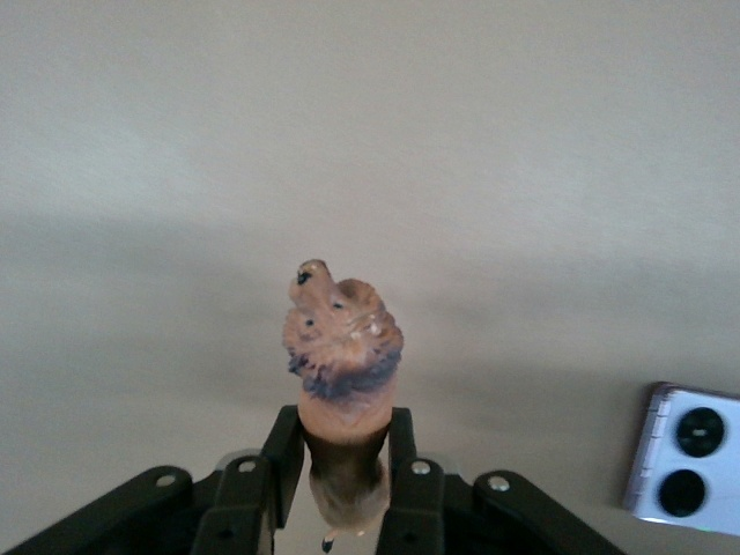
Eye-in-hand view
> Find the real distance, not the image one, between the lion statue at (342, 335) and the spot at pixel (433, 510). Report lengths in mm.
~46 mm
> Measured from the camera, is the lion statue at (342, 335) farther than the spot at pixel (468, 220)? Return a boolean.
false
> Tell me how far into the scene the spot at pixel (636, 157) sits, measured from the camera. Report lengths in mm.
~256 mm
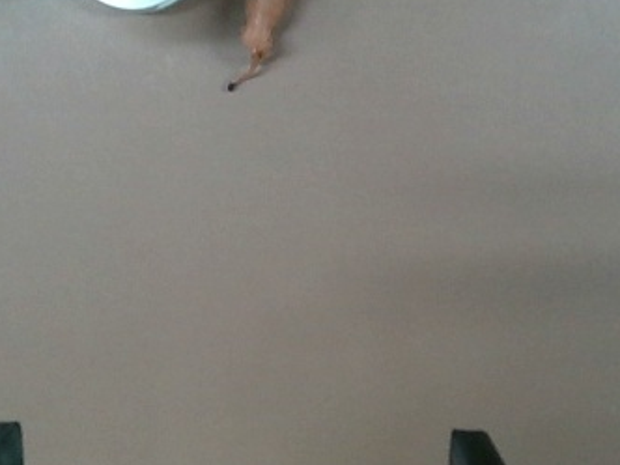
> Find the real distance, not the image one, between the spot at pixel (449, 114) and the lion statue at (271, 8). Report lengths in mm.
~185 mm
> Measured from the camera, is the spot at pixel (596, 165) farther than the lion statue at (271, 8)? Return a boolean.
true
> Tell me how far into the scene the spot at pixel (365, 286) sits, measured from the camera. Report lengths in mm.
~668 mm
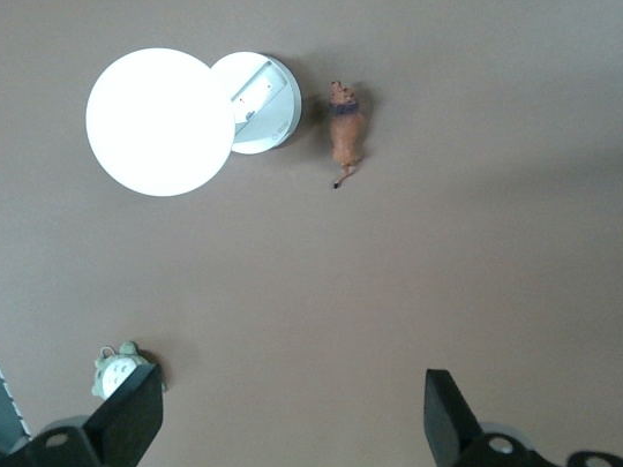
> Find the real distance, not the image one, between the grey-green plush at (115, 368) and the spot at pixel (354, 224). Report lengths in mm.
~422 mm
> Measured from the camera, is the spot at pixel (369, 190) farther than the grey-green plush at (115, 368)? Return a boolean.
false
> Tell me how far into the scene the spot at pixel (354, 224) sits, measured from the camera. Report lengths in mm.
~578 mm
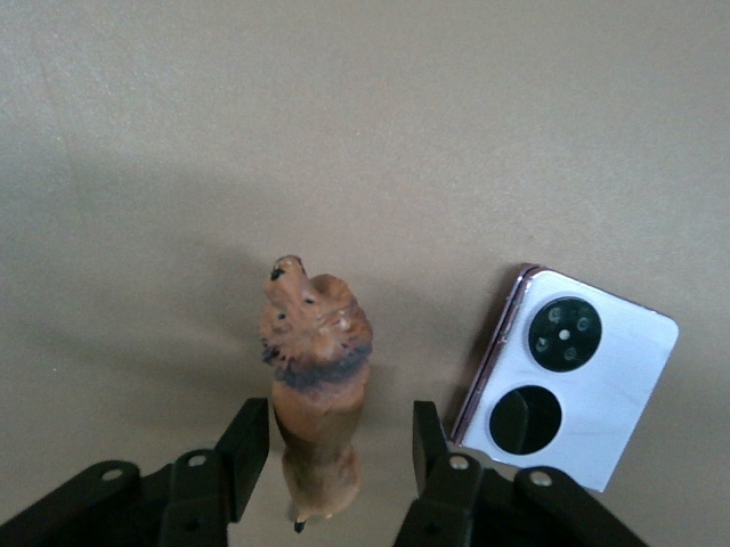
> Find the real distance, not the image one, between the tiny reddish-brown lion statue at (314, 364) and the spot at pixel (631, 31). Report lengths in mm.
~179 mm
> Measured from the camera, is the tiny reddish-brown lion statue at (314, 364) farther than the spot at pixel (191, 67)? Return a boolean.
false
> Tell me how far into the scene the spot at pixel (396, 75) sits, measured from the camera. Report lengths in mm.
~169 mm
